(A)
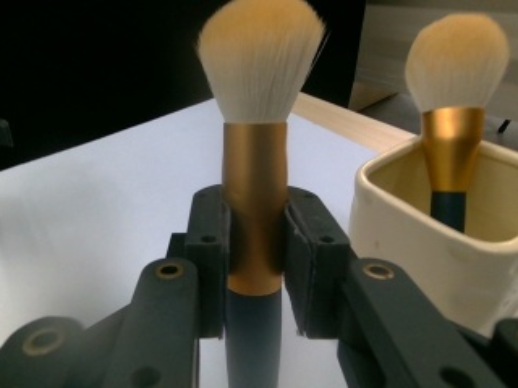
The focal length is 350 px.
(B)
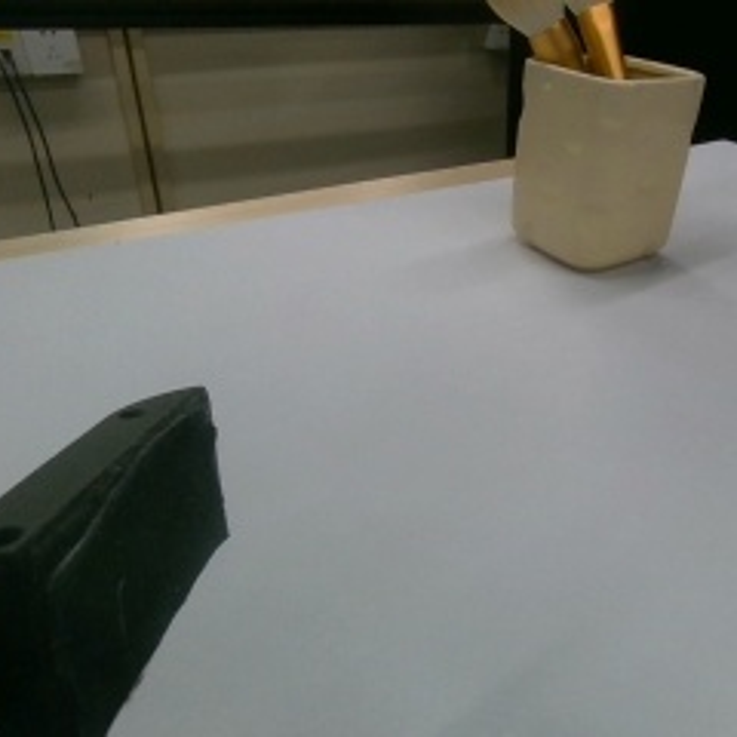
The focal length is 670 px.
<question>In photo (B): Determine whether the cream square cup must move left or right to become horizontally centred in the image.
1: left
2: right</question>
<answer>1</answer>
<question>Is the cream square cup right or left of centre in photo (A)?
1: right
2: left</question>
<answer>1</answer>
